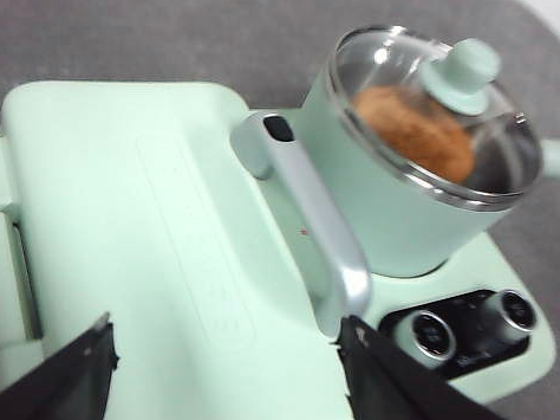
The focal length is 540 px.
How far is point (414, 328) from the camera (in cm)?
32.3
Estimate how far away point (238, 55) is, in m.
0.575
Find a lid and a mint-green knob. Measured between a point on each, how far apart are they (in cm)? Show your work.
Lid: at (422, 99), depth ≈ 34.4 cm
Mint-green knob: at (458, 78), depth ≈ 32.8 cm
Offset in the image plane ≈ 1.9 cm
Depth offset = 34.4 - 32.8 = 1.6 cm
Distance = √(offset in the image plane² + depth offset²) = √(1.9² + 1.6²) = 2.5 cm
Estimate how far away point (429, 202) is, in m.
0.314
